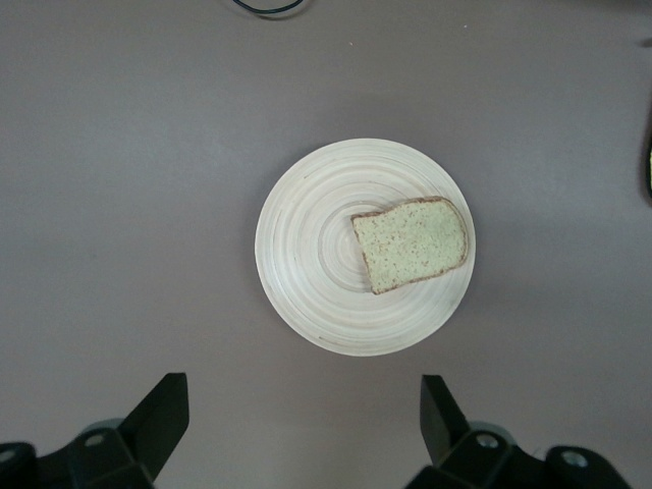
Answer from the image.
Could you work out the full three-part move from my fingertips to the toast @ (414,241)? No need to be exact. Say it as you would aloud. Thirteen centimetres to the right, four centimetres up and thirty-eight centimetres forward
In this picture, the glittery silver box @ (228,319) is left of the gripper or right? No glittery silver box in this image
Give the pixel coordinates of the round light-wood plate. (305,245)
